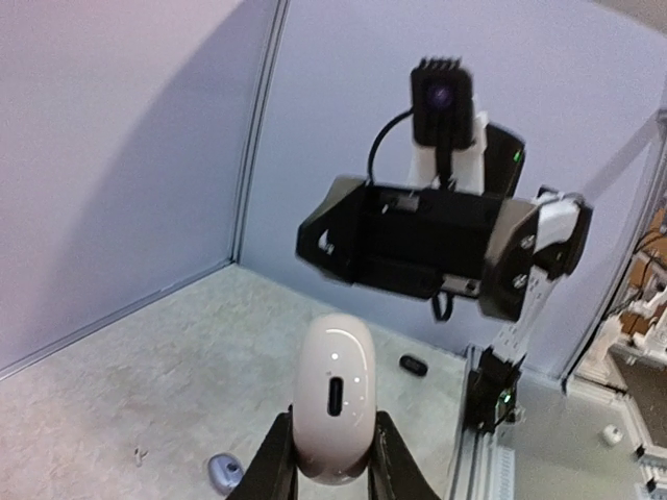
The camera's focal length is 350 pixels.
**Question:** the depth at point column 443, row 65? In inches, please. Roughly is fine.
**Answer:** Roughly 7 in.

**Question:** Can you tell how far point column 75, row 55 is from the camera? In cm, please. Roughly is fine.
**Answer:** Roughly 41 cm.

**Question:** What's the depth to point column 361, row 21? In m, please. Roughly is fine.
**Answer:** Roughly 0.77 m from the viewpoint.

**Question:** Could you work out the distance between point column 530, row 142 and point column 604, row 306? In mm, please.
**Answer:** 442 mm

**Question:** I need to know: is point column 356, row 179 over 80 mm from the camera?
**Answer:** Yes

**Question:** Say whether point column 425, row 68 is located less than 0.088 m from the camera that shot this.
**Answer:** No

